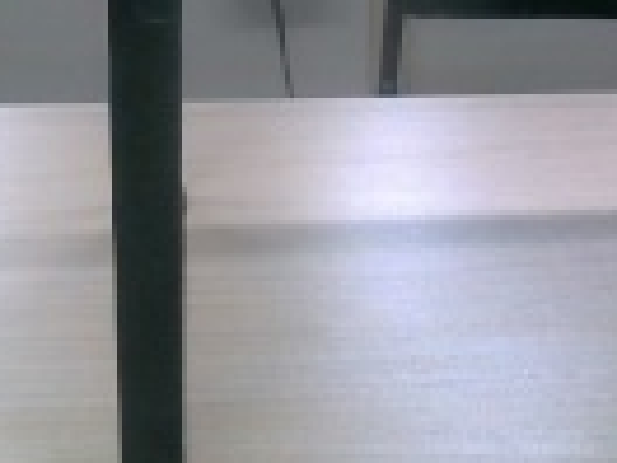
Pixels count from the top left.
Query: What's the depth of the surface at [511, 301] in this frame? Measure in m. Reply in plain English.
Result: The surface at [511, 301] is at a depth of 0.330 m.
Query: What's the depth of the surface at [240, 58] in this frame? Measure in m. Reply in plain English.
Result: The surface at [240, 58] is at a depth of 1.580 m.
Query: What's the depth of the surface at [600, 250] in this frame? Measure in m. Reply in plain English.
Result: The surface at [600, 250] is at a depth of 0.369 m.
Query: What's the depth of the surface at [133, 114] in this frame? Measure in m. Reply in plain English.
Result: The surface at [133, 114] is at a depth of 0.218 m.
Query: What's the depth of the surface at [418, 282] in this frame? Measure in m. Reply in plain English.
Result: The surface at [418, 282] is at a depth of 0.341 m.
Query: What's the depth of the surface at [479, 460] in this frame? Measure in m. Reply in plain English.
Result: The surface at [479, 460] is at a depth of 0.246 m.
